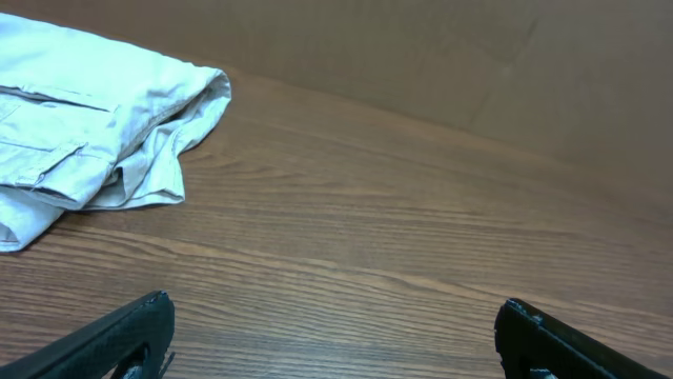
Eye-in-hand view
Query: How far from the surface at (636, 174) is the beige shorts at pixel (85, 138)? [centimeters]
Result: 98.1 centimetres
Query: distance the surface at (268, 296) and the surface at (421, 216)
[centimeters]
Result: 20.7 centimetres
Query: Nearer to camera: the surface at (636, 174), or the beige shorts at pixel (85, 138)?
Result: the beige shorts at pixel (85, 138)
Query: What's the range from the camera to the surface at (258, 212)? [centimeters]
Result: 31.4 centimetres
